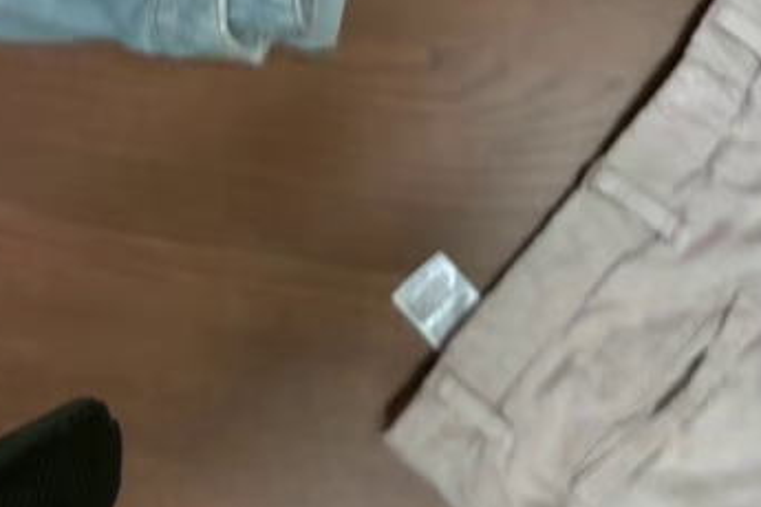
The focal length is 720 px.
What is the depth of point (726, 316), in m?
0.386
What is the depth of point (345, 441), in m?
0.385
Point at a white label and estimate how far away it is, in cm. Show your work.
Position in the image: (440, 296)
Edges: (412, 323), (462, 273)
Size in pixels = sqrt((462 - 412)^2 + (323 - 273)^2) = 71 px
Actual size ≈ 3.8 cm
Depth = focal length * actual size / size in pixels = 720 * 3.8 / 71 = 38.5 cm
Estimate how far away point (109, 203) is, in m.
0.377
